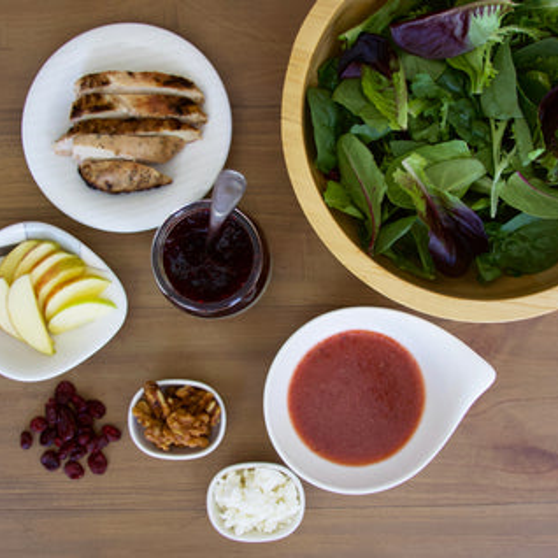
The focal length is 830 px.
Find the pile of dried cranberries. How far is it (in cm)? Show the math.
Position in the image: (71, 432)
Endpoints: (50, 399), (97, 474)
Size in pixels = √((97 - 50)² + (474 - 399)²) = 89 px
Real size ≈ 6.7 cm
Depth = focal length × real size / size in pixels = 830 × 6.7 / 89 = 62.5 cm
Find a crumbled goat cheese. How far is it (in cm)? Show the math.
Position in the image: (257, 500)
Endpoints: (213, 495), (299, 504)
Size in pixels = √((299 - 213)² + (504 - 495)²) = 86 px
Real size ≈ 6.3 cm
Depth = focal length × real size / size in pixels = 830 × 6.3 / 86 = 60.8 cm
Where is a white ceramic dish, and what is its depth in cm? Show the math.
Position in the image: (439, 406)
Endpoints: (269, 436), (483, 360)
Size in pixels = √((483 - 269)² + (436 - 360)²) = 227 px
Real size ≈ 16.3 cm
Depth = focal length × real size / size in pixels = 830 × 16.3 / 227 = 59.6 cm
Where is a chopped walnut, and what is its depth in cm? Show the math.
Position in the image: (176, 416)
Endpoints: (132, 409), (218, 422)
Size in pixels = √((218 - 132)² + (422 - 409)²) = 87 px
Real size ≈ 6.3 cm
Depth = focal length × real size / size in pixels = 830 × 6.3 / 87 = 60.1 cm
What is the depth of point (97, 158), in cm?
59.0
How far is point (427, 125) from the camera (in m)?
0.52
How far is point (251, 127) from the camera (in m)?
0.61
